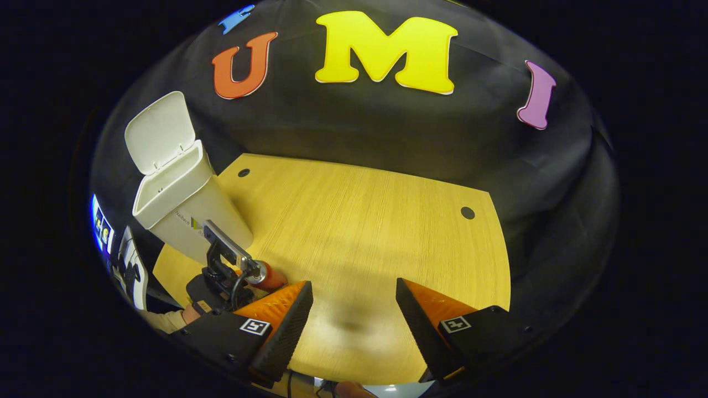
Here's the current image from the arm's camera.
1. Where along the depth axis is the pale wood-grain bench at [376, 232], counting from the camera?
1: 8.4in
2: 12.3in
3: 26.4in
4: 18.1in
4
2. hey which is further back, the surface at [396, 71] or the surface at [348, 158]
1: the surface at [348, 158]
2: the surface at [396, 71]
1
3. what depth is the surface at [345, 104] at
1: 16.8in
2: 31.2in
1
